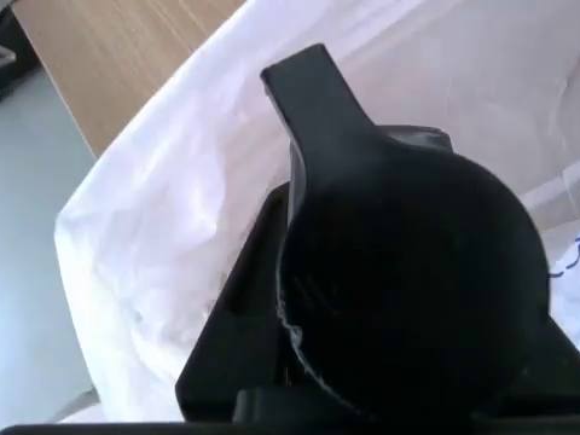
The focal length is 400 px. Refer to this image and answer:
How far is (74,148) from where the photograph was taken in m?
1.343

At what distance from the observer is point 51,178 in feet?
4.345

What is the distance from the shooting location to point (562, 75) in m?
0.220

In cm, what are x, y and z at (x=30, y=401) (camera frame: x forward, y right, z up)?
(108.0, -66.5, -47.7)

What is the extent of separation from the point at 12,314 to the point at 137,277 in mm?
1252

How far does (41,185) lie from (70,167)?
0.108m

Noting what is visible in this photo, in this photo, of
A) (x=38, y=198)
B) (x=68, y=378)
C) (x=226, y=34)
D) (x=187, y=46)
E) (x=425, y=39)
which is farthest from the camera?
(x=38, y=198)

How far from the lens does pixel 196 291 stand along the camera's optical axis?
8.21 inches

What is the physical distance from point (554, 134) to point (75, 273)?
25.4 cm

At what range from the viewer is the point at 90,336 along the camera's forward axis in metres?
0.169

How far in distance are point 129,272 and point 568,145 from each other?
23.9 centimetres

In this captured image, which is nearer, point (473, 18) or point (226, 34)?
point (226, 34)

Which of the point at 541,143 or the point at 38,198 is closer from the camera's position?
the point at 541,143

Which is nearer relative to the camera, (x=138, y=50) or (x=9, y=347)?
(x=138, y=50)

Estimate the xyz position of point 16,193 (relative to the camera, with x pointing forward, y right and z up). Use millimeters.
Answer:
(1338, -869, 76)

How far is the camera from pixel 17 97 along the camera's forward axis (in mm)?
1496

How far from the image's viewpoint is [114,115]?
0.316 metres

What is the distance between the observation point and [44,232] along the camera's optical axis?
1.257 meters

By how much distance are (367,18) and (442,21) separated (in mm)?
51

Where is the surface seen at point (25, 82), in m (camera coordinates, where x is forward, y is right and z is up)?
(1.496, -0.941, 0.484)

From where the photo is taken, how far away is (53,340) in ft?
3.687

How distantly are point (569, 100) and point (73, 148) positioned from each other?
142.9cm

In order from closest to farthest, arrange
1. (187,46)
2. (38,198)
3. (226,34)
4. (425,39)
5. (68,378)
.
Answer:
(226,34)
(425,39)
(187,46)
(68,378)
(38,198)
